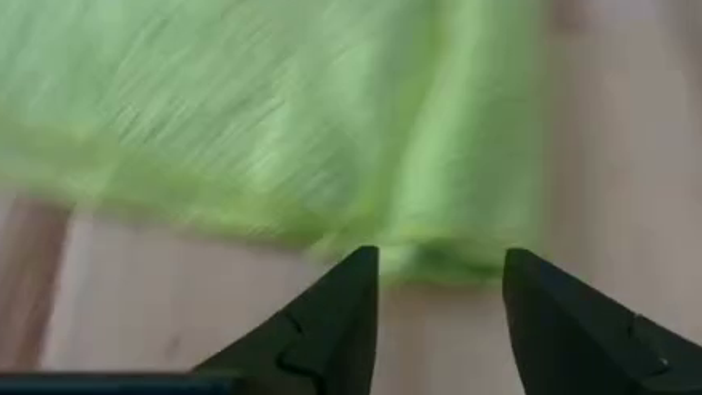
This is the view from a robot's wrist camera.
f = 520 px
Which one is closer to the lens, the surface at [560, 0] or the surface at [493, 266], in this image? It looks like the surface at [493, 266] is nearer.
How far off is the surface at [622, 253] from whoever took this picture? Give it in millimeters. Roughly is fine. Its depth is about 151 millimeters.
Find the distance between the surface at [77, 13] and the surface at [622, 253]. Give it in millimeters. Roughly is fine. Approximately 179 millimeters.
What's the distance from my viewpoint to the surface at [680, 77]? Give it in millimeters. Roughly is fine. Depth: 177 millimeters.
